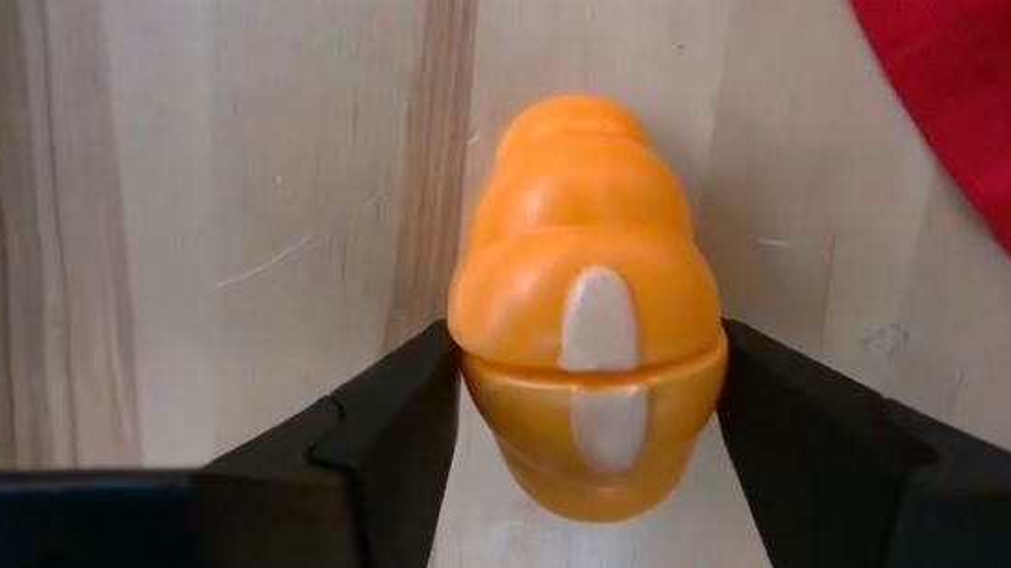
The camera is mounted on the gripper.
Width-wise, the orange toy fruit comes in at 1.5 inches.
The object referred to as the orange toy fruit is roughly 2.6 inches long.
As far as I can tell, the orange toy fruit is 3.2 inches from the camera.
